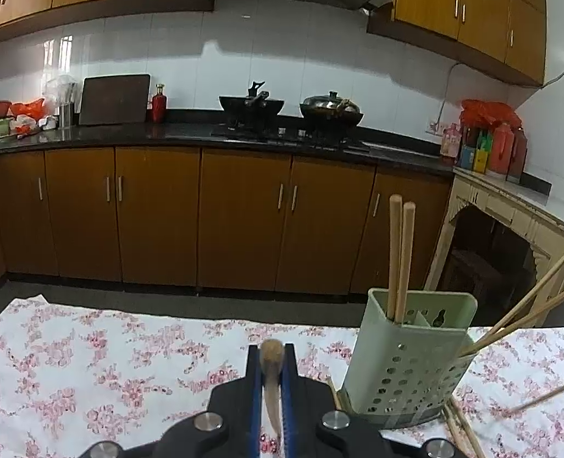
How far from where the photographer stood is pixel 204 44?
168.9 cm

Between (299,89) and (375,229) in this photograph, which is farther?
(299,89)

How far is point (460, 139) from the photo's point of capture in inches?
75.29

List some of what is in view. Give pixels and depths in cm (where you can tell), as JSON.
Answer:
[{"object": "wooden chopstick", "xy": [274, 397]}, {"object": "floral tablecloth", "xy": [81, 382], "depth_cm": 30.6}, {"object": "green perforated utensil holder", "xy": [404, 365], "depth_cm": 28.0}]

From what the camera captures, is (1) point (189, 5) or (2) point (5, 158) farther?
(1) point (189, 5)

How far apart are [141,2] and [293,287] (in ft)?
5.613

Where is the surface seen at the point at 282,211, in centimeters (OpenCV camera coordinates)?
(0.1, -7.8, 149.3)

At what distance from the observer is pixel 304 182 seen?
1.453 m

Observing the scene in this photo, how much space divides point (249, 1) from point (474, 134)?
1582mm

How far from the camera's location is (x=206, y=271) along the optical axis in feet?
5.158

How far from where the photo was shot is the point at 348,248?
1.597 m

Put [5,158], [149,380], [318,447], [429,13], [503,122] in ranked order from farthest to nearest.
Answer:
[503,122]
[429,13]
[5,158]
[149,380]
[318,447]

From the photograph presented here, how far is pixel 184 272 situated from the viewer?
155.9cm

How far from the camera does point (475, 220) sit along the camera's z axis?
1.572 metres

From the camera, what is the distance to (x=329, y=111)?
1539 mm

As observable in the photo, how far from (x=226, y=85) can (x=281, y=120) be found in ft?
1.238

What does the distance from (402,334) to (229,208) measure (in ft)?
4.116

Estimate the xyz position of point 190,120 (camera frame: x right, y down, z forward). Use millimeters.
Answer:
(-512, -632, 1813)
